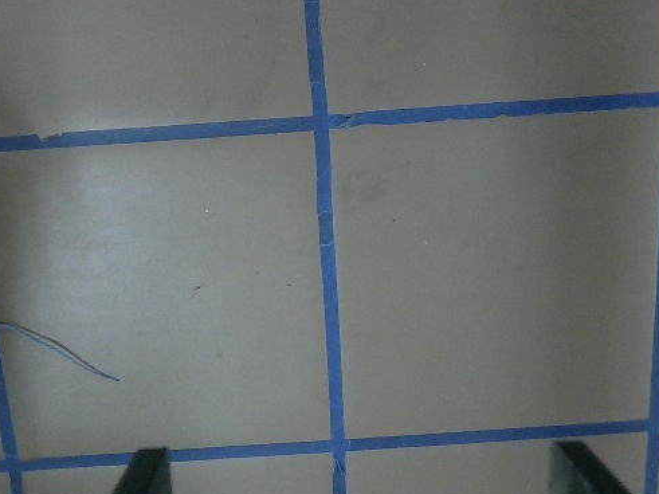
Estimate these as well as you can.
**Looking at this photo, what's the depth of the point at x=443, y=262? No need to be exact.**
Around 0.44 metres

**Is the point at x=416, y=177 out past 1 metre from the camera?**
No

**Where along the depth axis is the point at x=207, y=134, counting from the camera? No need to be exact.**
Around 0.42 metres

